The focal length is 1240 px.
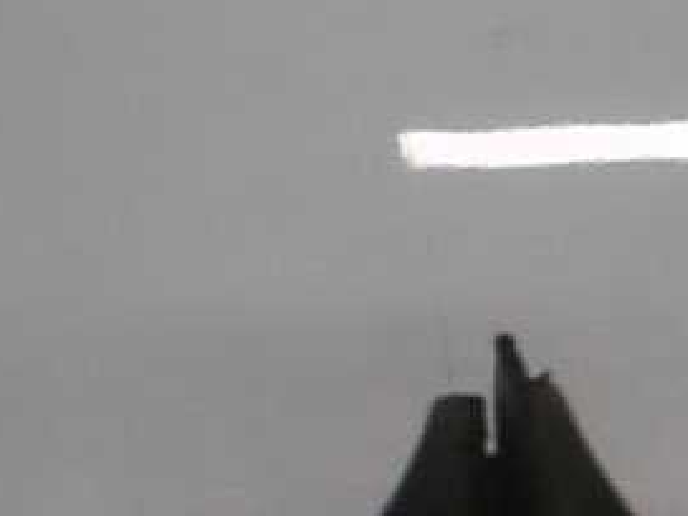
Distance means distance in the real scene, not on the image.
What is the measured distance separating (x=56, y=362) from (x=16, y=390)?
11 mm

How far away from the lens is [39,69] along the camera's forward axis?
0.333 meters

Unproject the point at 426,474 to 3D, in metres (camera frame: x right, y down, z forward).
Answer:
(0.006, 0.017, 0.099)

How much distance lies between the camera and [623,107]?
30.3 centimetres

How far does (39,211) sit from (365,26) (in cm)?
9.5

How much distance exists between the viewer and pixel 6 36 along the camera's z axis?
13.20 inches

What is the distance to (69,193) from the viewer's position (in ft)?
1.079

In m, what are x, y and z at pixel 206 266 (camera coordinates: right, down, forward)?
(-0.034, 0.002, 0.320)

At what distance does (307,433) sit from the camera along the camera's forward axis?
306mm

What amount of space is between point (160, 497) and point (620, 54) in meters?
0.155

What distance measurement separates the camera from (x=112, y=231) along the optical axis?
32.5 centimetres

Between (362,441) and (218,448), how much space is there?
1.41 inches

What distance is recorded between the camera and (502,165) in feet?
1.006

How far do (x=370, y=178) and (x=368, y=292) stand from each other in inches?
1.13

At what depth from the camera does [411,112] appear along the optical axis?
0.312m

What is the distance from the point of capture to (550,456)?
0.099 meters

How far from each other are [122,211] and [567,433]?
23.8 cm

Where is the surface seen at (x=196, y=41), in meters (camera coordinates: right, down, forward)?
(-0.038, -0.056, 0.326)
